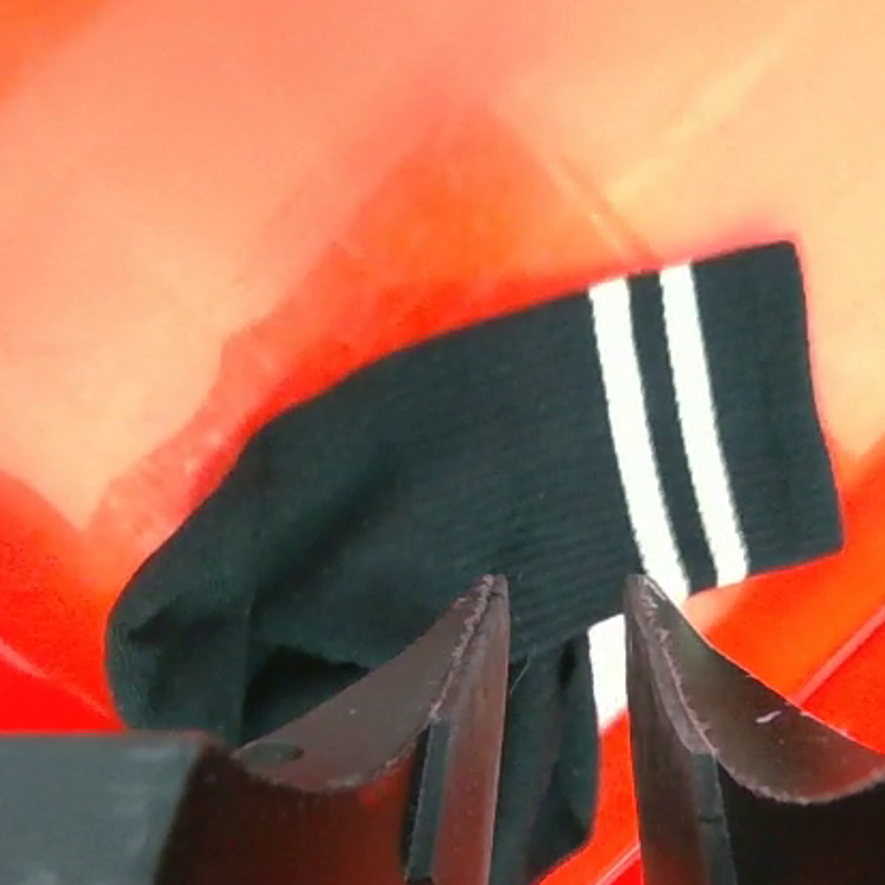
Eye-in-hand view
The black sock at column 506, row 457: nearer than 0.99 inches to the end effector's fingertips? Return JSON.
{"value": false}

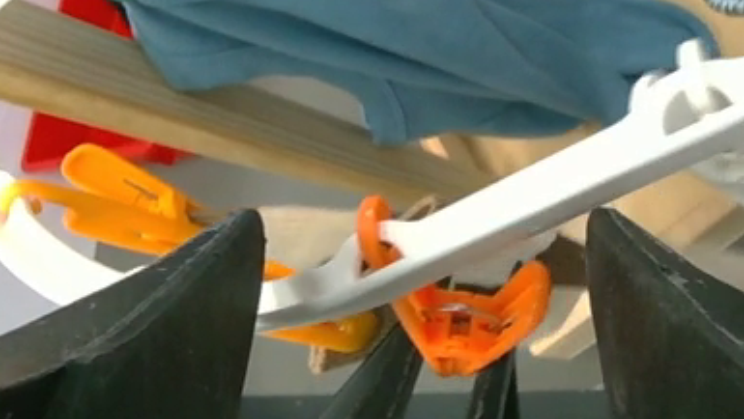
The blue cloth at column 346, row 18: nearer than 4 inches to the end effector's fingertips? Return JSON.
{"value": false}

